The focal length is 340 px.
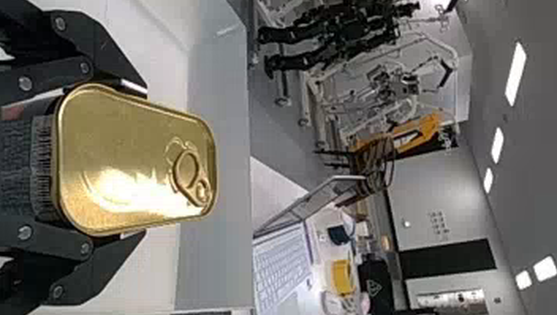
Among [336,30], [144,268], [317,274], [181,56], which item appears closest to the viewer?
[144,268]

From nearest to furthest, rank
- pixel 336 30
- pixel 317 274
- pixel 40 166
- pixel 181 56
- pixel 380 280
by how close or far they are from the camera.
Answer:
pixel 40 166
pixel 181 56
pixel 317 274
pixel 380 280
pixel 336 30

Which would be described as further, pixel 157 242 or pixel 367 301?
pixel 367 301

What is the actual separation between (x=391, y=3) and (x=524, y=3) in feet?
7.998

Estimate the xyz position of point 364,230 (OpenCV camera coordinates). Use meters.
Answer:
(0.399, 0.337, 1.580)

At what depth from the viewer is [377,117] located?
4.682m

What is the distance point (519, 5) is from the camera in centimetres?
403.2

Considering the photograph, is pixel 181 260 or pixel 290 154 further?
pixel 290 154

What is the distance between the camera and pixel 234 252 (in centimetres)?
32.7

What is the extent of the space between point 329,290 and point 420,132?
15.487 feet

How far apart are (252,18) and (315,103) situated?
69.32 inches

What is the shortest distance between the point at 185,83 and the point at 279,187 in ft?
1.828

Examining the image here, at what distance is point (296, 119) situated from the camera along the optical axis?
3650 mm

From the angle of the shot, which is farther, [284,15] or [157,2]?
[284,15]

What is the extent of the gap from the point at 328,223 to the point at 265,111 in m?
1.772

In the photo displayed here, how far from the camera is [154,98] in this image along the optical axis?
37.8cm

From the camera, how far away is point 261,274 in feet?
2.332

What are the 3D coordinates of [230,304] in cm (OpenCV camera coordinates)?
(-4.3, 13.3, 30.9)

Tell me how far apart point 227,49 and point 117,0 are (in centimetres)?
12.8

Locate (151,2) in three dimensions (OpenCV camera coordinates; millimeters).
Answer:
(-145, -177, 392)

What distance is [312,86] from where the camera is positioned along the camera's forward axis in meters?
4.300

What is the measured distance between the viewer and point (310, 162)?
3.762m

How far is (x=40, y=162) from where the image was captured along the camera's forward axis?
0.372ft
